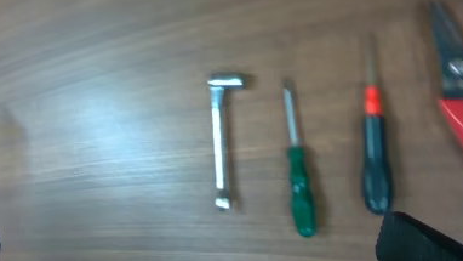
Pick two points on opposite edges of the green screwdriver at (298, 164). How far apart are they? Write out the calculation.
Actual span ≈ 12.9 cm
Edges: (292, 84), (305, 236)
Span in pixels = √((305 − 292)² + (236 − 84)²) = 153 px
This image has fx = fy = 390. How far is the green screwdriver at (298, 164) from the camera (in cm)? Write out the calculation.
Distance = focal length × actual span ÷ span in pixels = 390 × 12.9 ÷ 153 = 32.9 cm
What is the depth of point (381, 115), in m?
0.310
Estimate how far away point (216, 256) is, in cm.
36.0
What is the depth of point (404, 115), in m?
0.315
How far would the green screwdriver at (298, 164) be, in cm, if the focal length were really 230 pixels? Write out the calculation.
Distance = focal length × actual span ÷ span in pixels = 230 × 12.9 ÷ 153 = 19.4 cm
